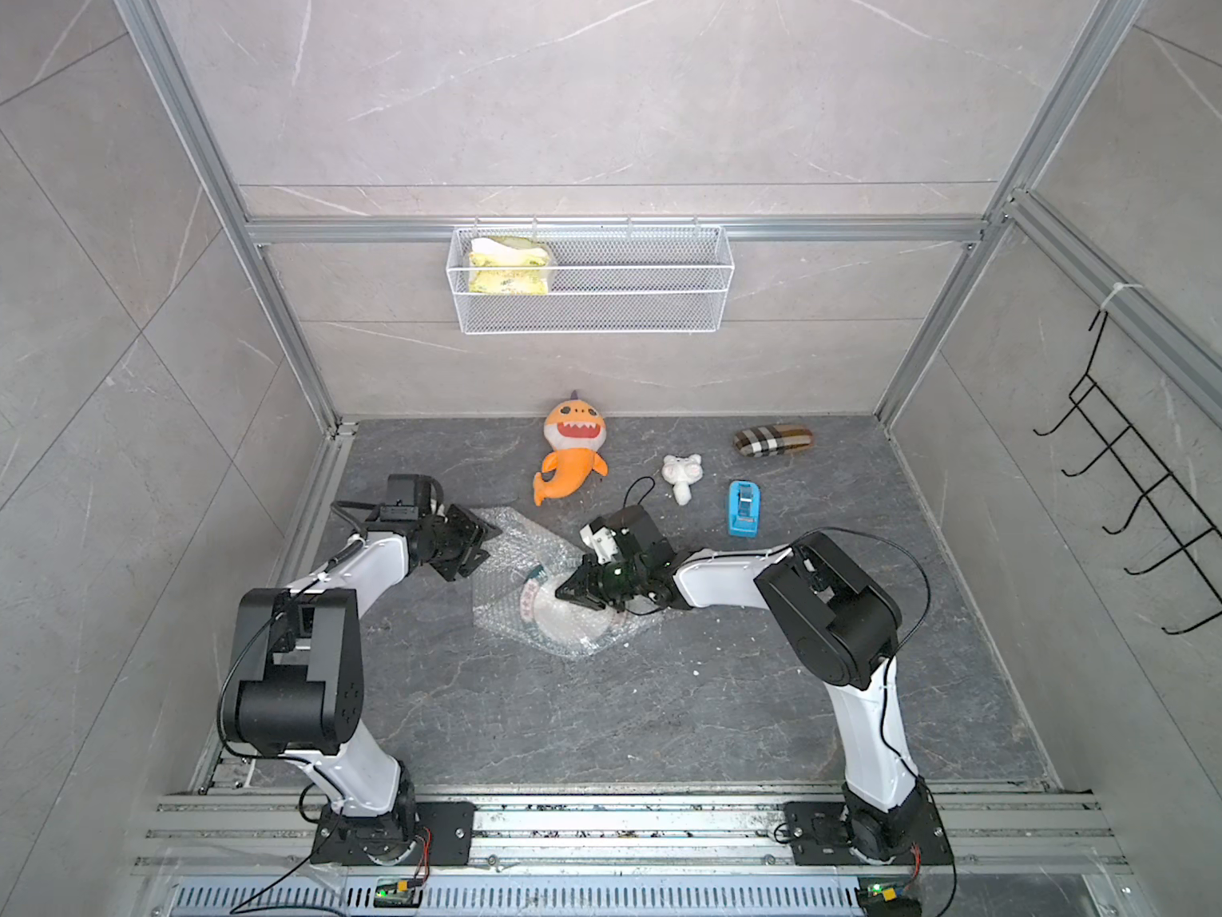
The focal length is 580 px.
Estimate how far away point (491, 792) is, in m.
0.800
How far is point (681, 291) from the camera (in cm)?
89.4
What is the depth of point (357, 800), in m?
0.600
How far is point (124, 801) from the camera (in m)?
0.736
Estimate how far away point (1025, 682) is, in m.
0.907
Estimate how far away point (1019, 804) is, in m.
0.783
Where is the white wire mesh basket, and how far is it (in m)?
(503, 281), 0.882 m
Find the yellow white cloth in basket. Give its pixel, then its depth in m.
(501, 265), 0.888 m
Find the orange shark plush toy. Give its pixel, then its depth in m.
(574, 427), 1.100 m
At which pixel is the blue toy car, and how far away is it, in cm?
(746, 505), 104.1 cm
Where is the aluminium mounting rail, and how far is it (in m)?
(177, 832), 0.766 m
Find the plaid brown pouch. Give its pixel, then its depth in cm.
(771, 439), 114.2 cm
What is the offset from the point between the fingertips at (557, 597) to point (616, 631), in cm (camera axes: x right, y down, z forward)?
9.5, 4.3, -4.8
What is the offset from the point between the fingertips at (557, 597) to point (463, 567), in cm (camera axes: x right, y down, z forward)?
-13.4, -6.5, -9.8
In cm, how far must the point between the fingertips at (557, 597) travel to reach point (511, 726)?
20.7
